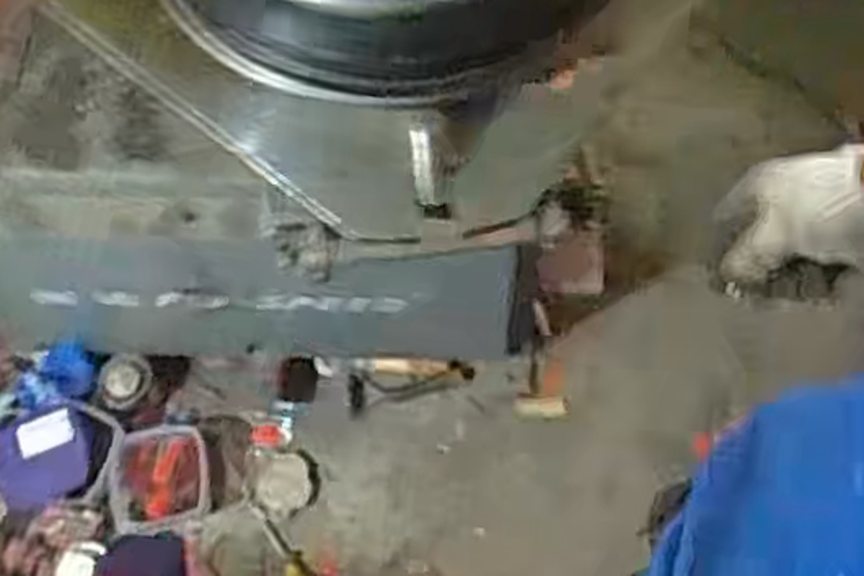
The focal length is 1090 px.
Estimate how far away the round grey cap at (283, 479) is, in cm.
142.9
